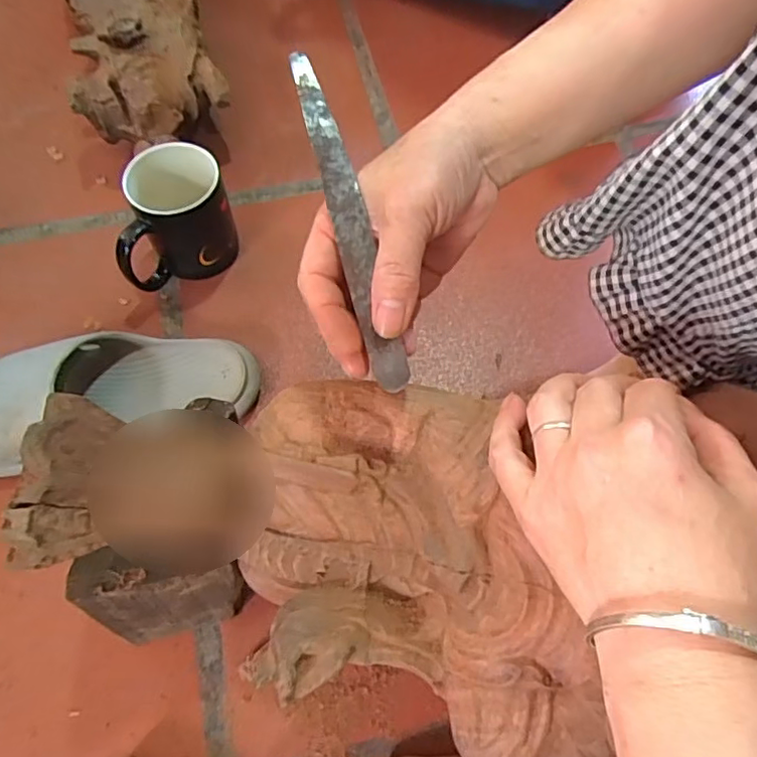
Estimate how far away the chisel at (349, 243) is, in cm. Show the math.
Edge pixels: (304, 53), (396, 393)
Actual span ~ 17.3 cm
Span in pixels = sqrt((396 - 304)**2 + (393 - 53)**2) = 352 px
Focal length ~ 580 px
Distance from the camera = focal length * actual span / span in pixels = 580 * 17.3 / 352 = 28.5 cm
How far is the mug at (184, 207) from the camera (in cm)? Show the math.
Edge pixels: (158, 144), (158, 291)
Actual span ~ 13.2 cm
Span in pixels = 291 - 144 = 147 px
Distance from the camera = focal length * actual span / span in pixels = 580 * 13.2 / 147 = 52.1 cm
